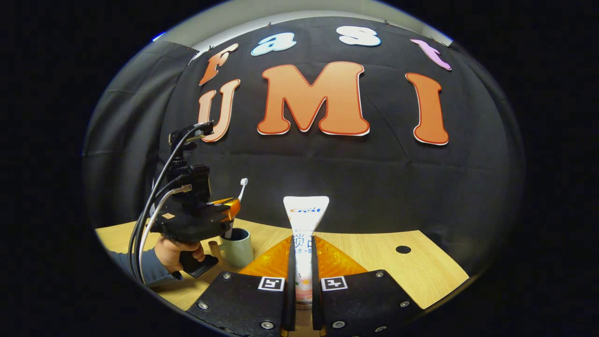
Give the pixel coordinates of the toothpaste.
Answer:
[305,225]

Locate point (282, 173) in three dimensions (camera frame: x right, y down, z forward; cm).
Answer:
(-6.0, 0.4, 48.5)

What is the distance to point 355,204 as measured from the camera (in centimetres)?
43.9

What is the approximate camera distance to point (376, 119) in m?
0.37

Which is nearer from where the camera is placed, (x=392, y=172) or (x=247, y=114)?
(x=392, y=172)

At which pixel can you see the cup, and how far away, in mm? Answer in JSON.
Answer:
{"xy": [238, 246], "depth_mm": 265}

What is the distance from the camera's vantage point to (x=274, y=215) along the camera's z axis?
52.5 centimetres

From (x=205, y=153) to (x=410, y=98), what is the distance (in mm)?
838

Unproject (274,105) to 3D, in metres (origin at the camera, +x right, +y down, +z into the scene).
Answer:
(-0.089, -0.254, 0.446)

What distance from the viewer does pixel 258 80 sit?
0.45 metres

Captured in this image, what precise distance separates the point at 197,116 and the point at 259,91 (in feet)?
1.30

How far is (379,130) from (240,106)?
49.5cm

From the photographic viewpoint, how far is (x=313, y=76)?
39.1 cm

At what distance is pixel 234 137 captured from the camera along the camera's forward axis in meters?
0.52

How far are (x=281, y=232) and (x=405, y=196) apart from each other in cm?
44.2

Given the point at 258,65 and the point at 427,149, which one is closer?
the point at 427,149

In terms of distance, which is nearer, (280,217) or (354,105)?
(354,105)

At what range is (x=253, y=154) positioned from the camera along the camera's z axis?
50.3 centimetres

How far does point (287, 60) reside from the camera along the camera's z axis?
1.338 ft
